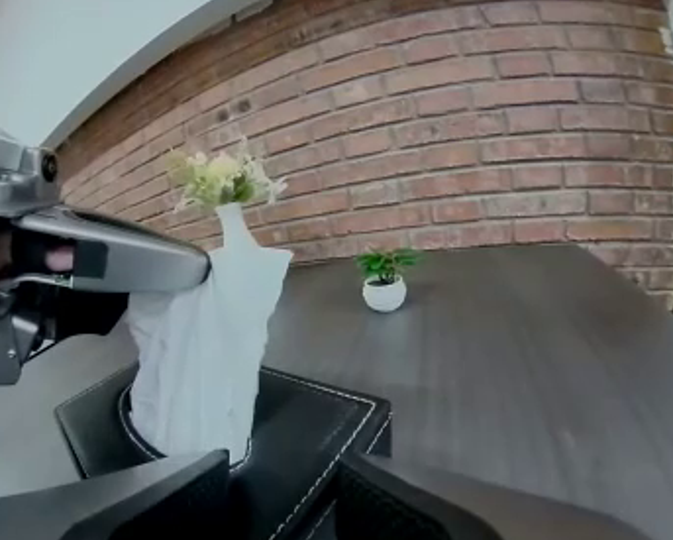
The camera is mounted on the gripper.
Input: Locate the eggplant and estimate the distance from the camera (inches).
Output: Can't see any eggplant.
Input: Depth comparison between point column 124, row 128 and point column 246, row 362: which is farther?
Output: Point column 124, row 128.
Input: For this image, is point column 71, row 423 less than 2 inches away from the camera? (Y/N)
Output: N.
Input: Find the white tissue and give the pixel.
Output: column 203, row 350
